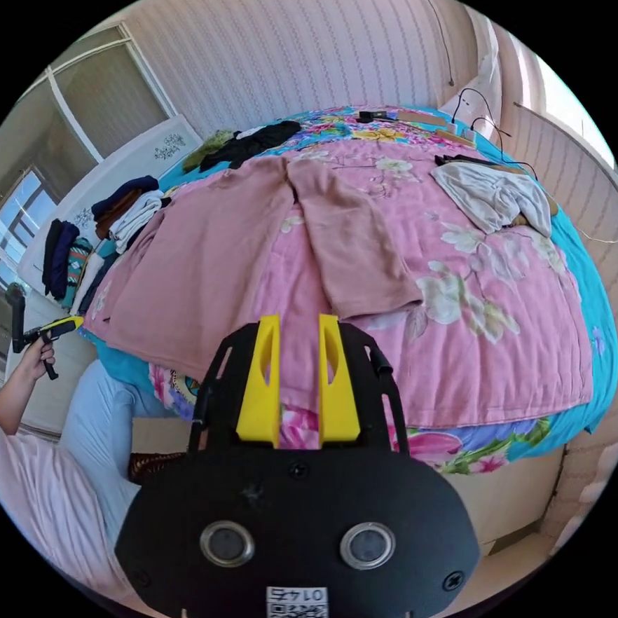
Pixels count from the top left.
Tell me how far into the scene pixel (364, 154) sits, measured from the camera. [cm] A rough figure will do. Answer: ~53 centimeters
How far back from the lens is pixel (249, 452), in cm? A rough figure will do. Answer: ~5 centimeters
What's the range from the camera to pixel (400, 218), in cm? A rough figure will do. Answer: ~36 centimeters
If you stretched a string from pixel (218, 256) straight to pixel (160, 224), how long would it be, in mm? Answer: ~551 millimeters
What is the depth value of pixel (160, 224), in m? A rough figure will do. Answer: ~0.66 meters
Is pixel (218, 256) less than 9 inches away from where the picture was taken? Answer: No
